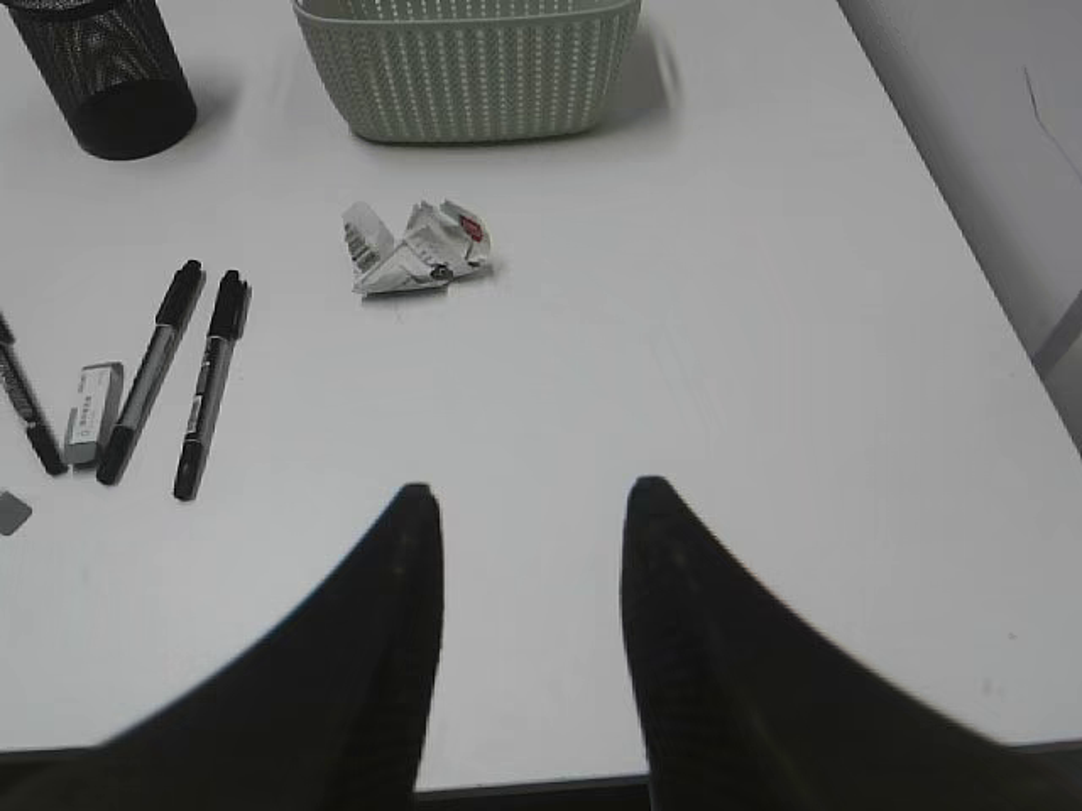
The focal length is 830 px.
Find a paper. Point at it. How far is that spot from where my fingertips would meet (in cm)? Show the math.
Where the fingertips would meet: pixel (536, 548), depth ~ 12.1 cm
Paper: pixel (445, 245), depth ~ 43.6 cm
Forward = object depth - fingertip depth = 43.6 - 12.1 = 31.5 cm
Right of the fingertips ~ -5.1 cm
Down from the fingertips ~ -9.3 cm
Distance = sqrt(forward**2 + right**2 + down**2) = sqrt(31.5**2 + (-5.1)**2 + (-9.3)**2) = 33.2 cm
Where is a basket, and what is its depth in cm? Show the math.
Position in the image: (418, 71)
Edge pixels: (318, 71), (617, 71)
Size in the image = 617 - 318 = 299 px
Actual size ~ 17.4 cm
Depth = focal length * actual size / size in the image = 830 * 17.4 / 299 = 48.3 cm
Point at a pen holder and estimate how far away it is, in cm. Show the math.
Position in the image: (103, 54)
Edge pixels: (53, 90), (165, 30)
Size in the image = sqrt((165 - 53)**2 + (90 - 30)**2) = 127 px
Actual size ~ 7.3 cm
Depth = focal length * actual size / size in the image = 830 * 7.3 / 127 = 47.7 cm
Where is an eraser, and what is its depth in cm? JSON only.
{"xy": [95, 409], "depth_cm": 38.6}
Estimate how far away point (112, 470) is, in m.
0.375
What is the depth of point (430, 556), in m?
0.104
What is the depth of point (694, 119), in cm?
53.0
